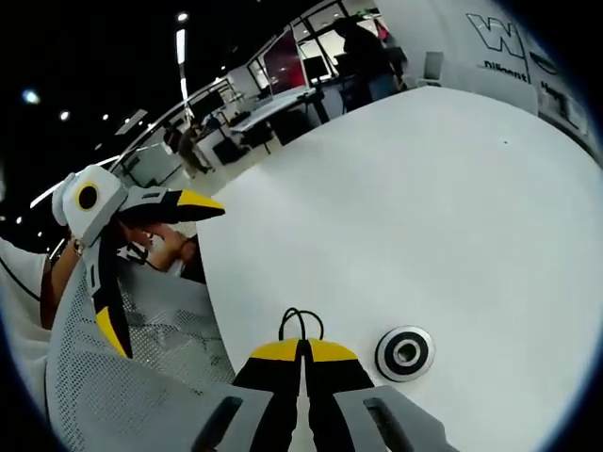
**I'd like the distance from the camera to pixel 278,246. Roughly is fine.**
around 26 centimetres

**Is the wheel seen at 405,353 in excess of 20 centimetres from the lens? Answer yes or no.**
no

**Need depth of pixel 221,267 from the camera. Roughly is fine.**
around 27 centimetres

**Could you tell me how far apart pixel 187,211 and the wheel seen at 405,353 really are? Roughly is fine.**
around 22 centimetres

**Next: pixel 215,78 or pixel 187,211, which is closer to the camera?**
pixel 187,211

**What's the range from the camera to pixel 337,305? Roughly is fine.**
around 17 centimetres

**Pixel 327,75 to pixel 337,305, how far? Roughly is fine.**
around 252 centimetres

